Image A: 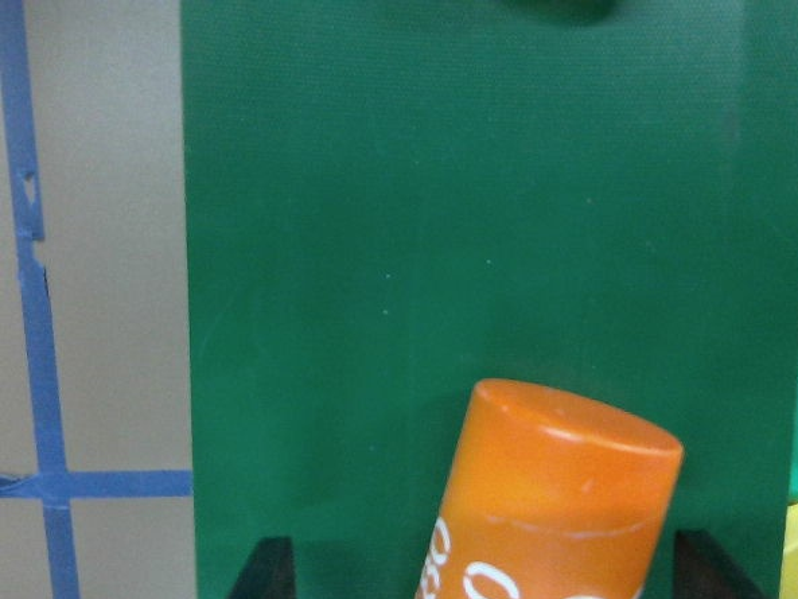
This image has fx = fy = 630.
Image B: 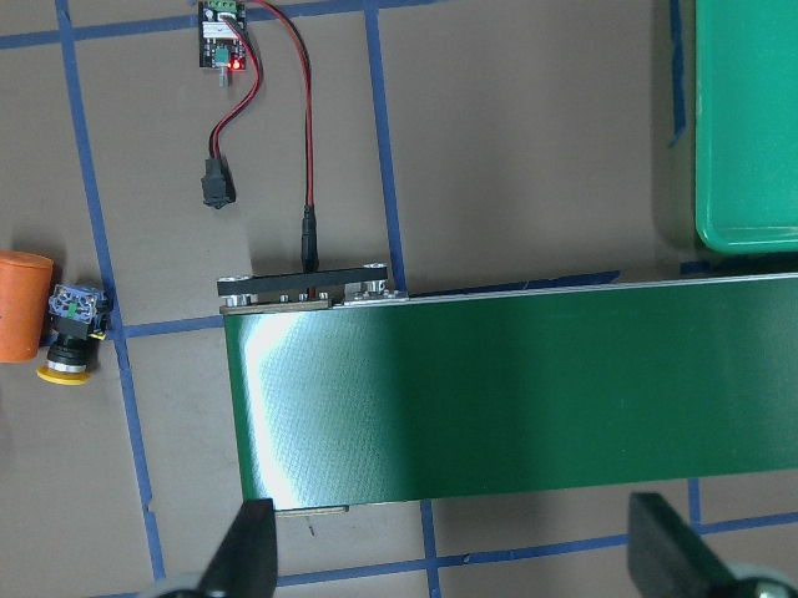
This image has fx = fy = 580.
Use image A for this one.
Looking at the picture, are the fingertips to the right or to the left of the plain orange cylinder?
left
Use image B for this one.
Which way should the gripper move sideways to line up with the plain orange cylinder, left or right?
left
